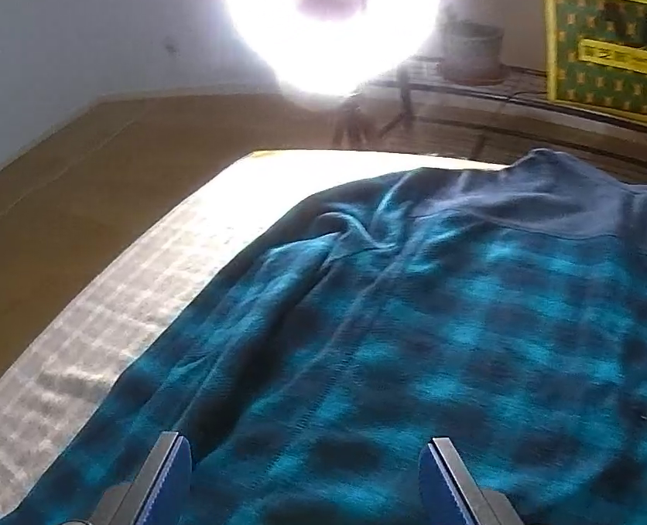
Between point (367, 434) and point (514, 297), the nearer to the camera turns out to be point (367, 434).
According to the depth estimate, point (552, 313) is thirteen inches from the camera.
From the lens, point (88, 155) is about seventy inches away.
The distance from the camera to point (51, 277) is forty-four inches.
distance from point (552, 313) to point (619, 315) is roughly two inches
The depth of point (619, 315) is twelve inches.
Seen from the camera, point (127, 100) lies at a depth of ninety inches.
